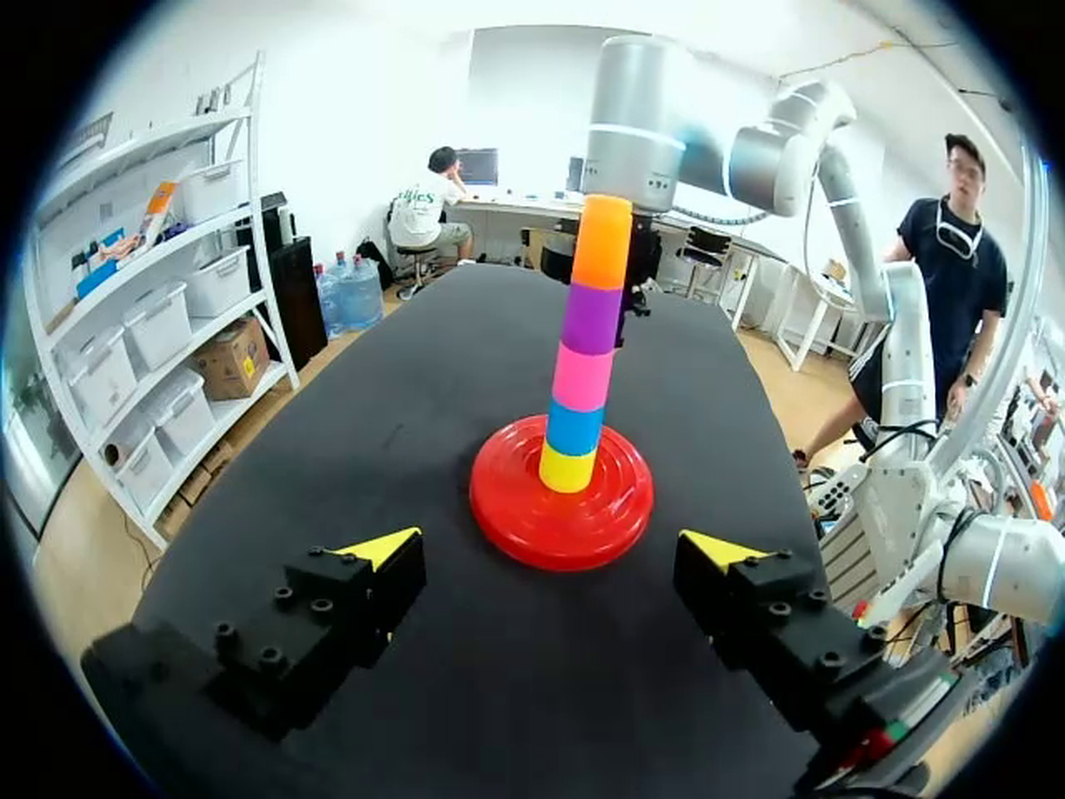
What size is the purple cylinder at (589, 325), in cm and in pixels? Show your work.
Real size ≈ 4.2 cm
Endpoints: (586, 353), (595, 289)
Size in pixels = √((595 - 586)² + (353 - 289)²) = 65 px
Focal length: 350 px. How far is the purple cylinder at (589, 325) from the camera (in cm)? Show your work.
Depth = focal length × real size / size in pixels = 350 × 4.2 / 65 = 22.6 cm
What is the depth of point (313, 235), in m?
1.64
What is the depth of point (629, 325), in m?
0.66
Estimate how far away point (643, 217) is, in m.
0.30
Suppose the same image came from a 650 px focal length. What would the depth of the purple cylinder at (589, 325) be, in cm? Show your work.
Depth = focal length × real size / size in pixels = 650 × 4.2 / 65 = 42.0 cm
